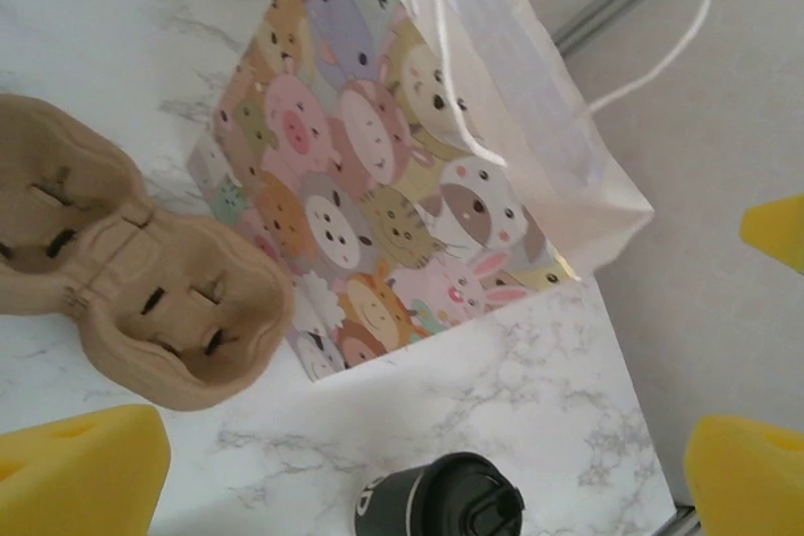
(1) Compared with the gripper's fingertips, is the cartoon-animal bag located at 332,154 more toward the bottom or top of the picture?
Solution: Top.
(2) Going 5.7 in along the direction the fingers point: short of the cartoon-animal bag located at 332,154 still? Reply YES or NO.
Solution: YES.
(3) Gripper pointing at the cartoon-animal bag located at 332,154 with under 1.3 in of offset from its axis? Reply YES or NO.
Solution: NO.
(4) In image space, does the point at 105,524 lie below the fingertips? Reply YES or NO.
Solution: YES.
